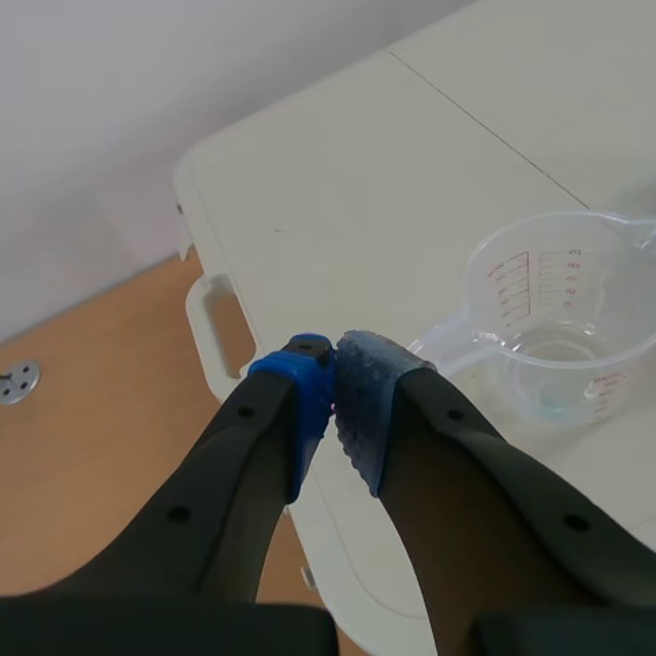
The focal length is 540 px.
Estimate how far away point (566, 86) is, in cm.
45.5
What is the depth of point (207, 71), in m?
0.68
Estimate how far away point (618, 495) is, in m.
0.27
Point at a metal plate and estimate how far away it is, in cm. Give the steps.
Location: (12, 390)
Endpoints: (0, 402), (36, 363)
Span in the image = √((36 − 0)² + (402 − 363)²) = 53 px
True span ≈ 7.3 cm
Depth = focal length × true span ÷ span in the image = 540 × 7.3 ÷ 53 = 74.4 cm
